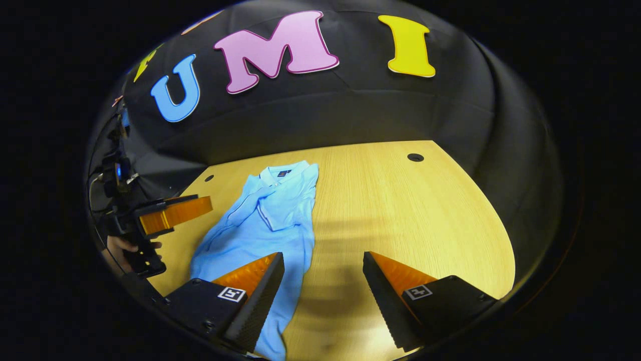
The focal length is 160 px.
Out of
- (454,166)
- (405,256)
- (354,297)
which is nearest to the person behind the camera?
(354,297)

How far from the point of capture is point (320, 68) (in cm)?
33.8

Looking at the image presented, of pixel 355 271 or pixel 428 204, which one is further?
pixel 428 204

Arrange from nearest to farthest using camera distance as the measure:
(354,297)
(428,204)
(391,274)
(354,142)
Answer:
(391,274)
(354,297)
(428,204)
(354,142)

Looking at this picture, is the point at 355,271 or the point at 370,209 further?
the point at 370,209

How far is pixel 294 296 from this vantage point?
17.6 cm

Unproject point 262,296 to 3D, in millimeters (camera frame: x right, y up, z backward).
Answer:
(-37, -78, -71)

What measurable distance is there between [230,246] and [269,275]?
235 millimetres

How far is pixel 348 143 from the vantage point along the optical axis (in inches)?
22.44

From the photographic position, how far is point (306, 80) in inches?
14.61

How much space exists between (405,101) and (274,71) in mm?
414

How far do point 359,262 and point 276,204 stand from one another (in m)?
0.253

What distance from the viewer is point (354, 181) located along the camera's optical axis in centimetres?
38.7

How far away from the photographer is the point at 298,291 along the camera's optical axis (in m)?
0.184

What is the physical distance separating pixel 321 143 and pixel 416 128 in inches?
14.27

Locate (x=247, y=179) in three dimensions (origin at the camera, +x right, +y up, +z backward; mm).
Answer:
(-260, 21, -521)

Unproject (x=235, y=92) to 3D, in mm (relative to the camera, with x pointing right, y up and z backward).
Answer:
(-272, 331, -377)

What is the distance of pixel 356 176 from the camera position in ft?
1.327

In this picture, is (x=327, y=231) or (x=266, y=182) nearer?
(x=327, y=231)

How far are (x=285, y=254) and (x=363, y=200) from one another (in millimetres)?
194

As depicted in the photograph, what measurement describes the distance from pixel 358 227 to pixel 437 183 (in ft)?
0.777

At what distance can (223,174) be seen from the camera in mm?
596

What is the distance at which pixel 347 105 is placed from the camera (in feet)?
1.441
